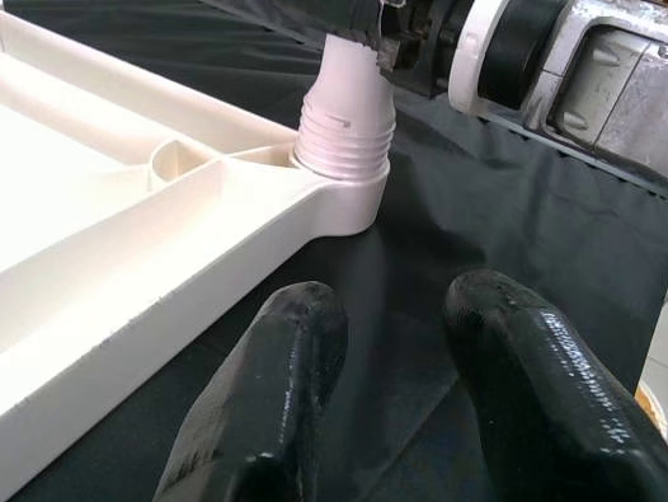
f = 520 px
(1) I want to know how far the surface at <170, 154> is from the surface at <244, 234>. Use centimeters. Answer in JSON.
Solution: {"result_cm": 9.4}
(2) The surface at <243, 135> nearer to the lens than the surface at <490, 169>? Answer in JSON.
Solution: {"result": true}
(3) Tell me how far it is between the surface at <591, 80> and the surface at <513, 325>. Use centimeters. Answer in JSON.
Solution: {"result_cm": 16.4}
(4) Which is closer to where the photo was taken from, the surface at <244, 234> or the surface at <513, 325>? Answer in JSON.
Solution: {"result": "surface at <513, 325>"}
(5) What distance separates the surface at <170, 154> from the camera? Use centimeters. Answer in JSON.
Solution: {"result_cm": 27.7}
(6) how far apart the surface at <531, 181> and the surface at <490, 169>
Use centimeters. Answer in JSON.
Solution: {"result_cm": 3.1}
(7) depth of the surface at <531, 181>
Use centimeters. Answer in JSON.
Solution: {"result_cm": 37.5}
